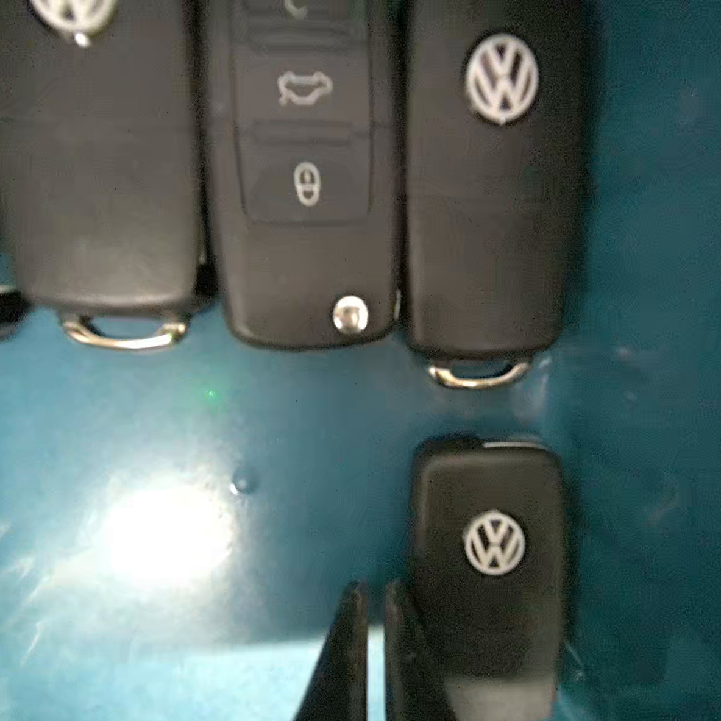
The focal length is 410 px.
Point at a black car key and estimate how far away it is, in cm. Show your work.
Position in the image: (302, 153)
Edges: (212, 176), (400, 168)
Size in the image = sqrt((400 - 212)^2 + (176 - 168)^2) = 188 px
Real size ≈ 2.7 cm
Depth = focal length * real size / size in the image = 410 * 2.7 / 188 = 5.9 cm
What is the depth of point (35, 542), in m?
0.086
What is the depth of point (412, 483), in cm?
7.9
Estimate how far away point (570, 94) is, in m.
0.063
